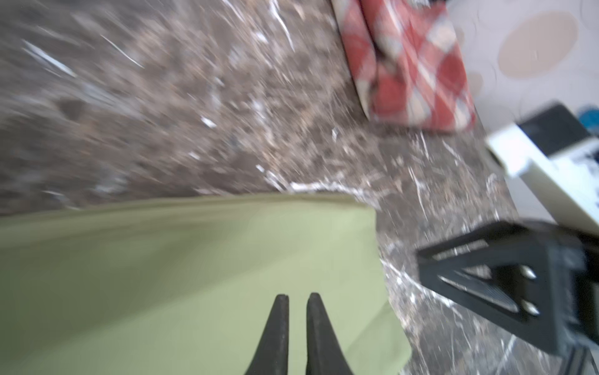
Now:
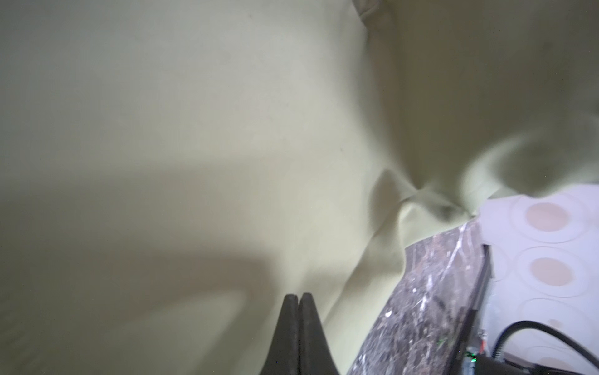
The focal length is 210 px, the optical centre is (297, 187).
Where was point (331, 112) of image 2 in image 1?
[352, 269]
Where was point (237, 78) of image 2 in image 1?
[294, 277]
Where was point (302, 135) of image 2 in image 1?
[333, 295]
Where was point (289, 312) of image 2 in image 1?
moved
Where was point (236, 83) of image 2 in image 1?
[294, 281]
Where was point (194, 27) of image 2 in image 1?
[273, 261]
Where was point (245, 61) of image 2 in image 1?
[298, 266]
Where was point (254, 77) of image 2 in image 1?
[303, 273]
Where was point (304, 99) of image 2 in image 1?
[332, 270]
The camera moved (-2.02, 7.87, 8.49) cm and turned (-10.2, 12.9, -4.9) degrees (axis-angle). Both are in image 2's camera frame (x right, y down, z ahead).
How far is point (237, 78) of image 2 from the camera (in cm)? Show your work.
Match in image 1: (294, 277)
Lens distortion: small, but non-square pixels can throw off triangulation
Depth by eye ≈ 8.9 cm
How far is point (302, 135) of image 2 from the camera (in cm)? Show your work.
Match in image 1: (333, 295)
Lens distortion: small, but non-square pixels can throw off triangulation
Depth by eye ≈ 11.0 cm
